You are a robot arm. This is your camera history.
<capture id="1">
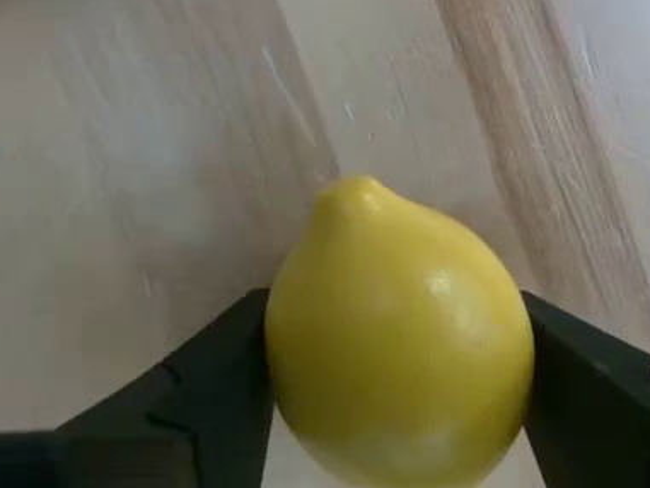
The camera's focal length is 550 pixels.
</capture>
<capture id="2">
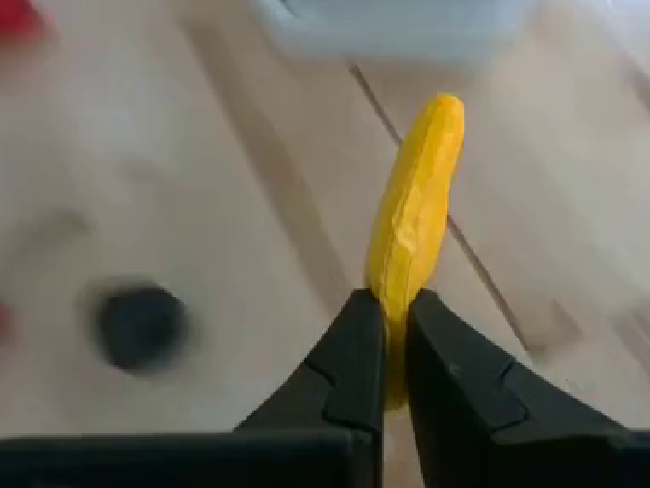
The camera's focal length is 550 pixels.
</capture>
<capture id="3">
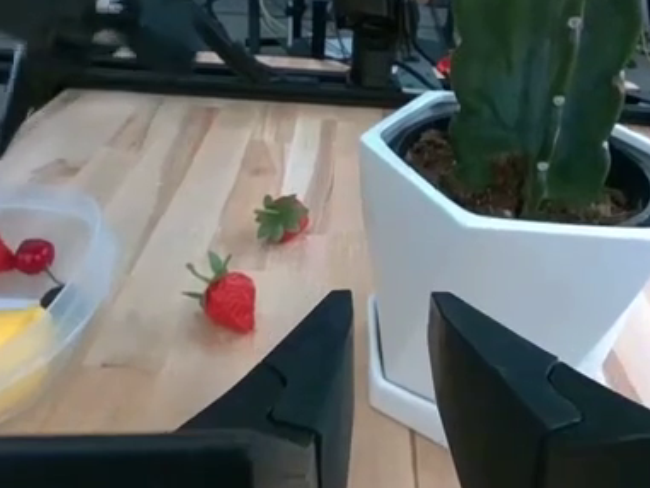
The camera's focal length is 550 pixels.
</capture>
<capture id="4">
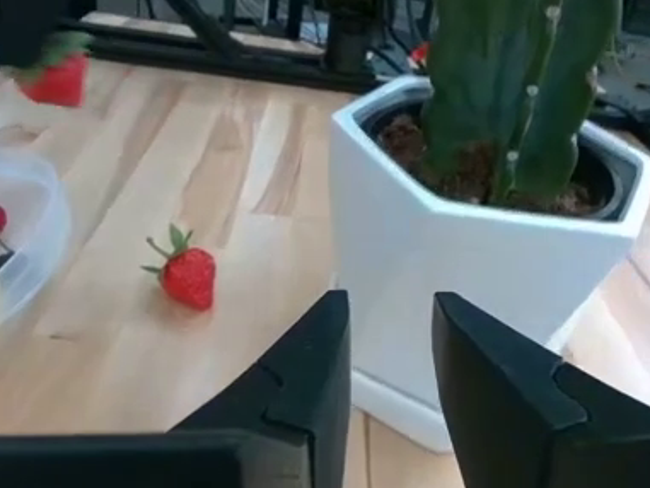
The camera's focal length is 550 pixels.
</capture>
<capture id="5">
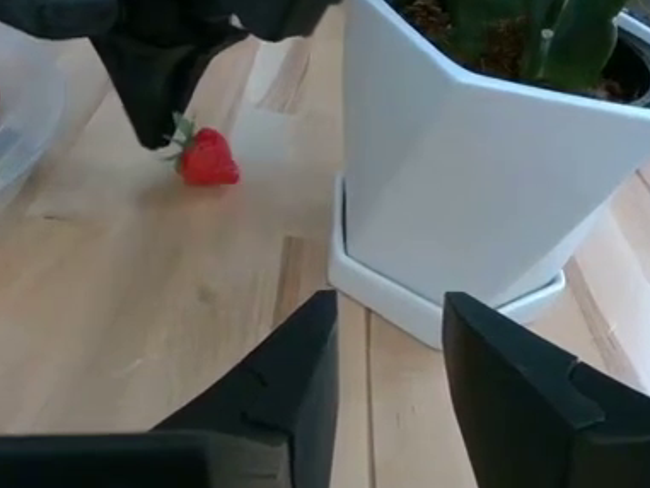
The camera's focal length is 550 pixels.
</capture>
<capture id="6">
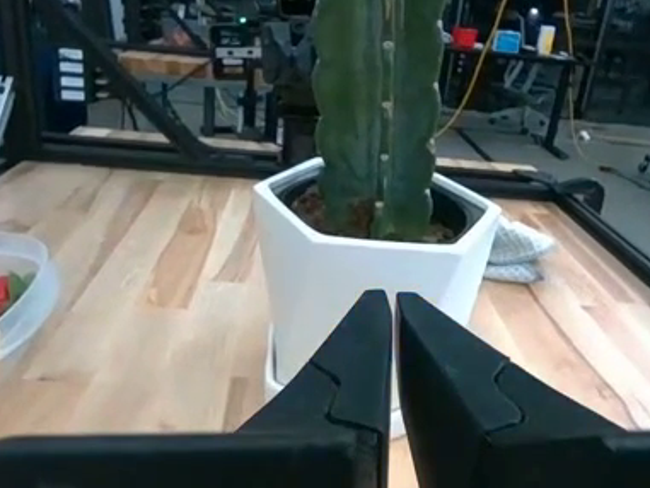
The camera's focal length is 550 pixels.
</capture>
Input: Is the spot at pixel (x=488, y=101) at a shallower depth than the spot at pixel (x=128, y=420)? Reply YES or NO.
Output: NO
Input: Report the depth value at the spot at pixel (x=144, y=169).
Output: about 73.7 centimeters
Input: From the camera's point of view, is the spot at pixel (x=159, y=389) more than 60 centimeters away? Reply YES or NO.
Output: NO
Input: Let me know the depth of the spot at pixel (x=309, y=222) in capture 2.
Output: about 17.0 centimeters
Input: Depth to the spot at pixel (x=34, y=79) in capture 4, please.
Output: about 25.0 centimeters
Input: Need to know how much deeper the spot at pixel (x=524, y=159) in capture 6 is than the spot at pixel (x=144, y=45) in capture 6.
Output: about 217.5 centimeters
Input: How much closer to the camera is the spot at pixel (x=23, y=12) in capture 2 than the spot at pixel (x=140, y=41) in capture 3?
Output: 8.7 centimeters
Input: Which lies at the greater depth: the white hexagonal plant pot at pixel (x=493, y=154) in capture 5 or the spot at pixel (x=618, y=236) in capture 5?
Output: the spot at pixel (x=618, y=236) in capture 5
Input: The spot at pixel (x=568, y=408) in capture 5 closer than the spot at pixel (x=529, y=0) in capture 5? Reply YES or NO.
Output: YES
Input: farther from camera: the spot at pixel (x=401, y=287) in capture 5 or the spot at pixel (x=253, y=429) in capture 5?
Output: the spot at pixel (x=401, y=287) in capture 5
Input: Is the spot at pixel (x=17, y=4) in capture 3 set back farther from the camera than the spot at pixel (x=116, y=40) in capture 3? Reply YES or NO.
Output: NO
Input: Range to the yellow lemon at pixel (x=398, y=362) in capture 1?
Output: about 8.0 centimeters
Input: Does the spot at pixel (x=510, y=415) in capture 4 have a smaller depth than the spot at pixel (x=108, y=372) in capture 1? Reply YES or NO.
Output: YES
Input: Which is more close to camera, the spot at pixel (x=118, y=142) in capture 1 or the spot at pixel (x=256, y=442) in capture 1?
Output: the spot at pixel (x=256, y=442) in capture 1
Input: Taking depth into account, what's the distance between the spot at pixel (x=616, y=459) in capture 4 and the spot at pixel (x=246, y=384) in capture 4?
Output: about 4.1 centimeters
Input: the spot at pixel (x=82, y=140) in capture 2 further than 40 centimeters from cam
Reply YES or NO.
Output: NO
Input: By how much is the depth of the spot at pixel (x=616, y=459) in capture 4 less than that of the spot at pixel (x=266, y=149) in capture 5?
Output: 31.1 centimeters
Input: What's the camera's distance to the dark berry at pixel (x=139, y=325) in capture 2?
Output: about 14.6 centimeters
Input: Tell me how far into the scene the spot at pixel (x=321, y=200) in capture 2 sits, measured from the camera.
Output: about 17.2 centimeters
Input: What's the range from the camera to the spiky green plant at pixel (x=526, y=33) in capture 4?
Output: about 19.1 centimeters
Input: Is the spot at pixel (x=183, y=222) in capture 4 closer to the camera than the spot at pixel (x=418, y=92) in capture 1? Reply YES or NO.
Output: NO
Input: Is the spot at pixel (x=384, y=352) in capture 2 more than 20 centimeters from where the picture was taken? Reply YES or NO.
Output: NO
